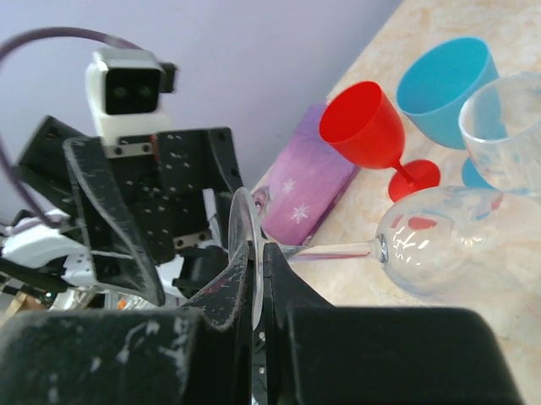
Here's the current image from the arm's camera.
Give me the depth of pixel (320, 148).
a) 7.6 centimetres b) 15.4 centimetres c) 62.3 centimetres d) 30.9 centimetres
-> c
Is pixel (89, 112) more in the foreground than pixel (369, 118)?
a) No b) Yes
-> a
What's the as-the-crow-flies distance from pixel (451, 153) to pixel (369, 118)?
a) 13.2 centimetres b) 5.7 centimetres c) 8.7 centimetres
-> a
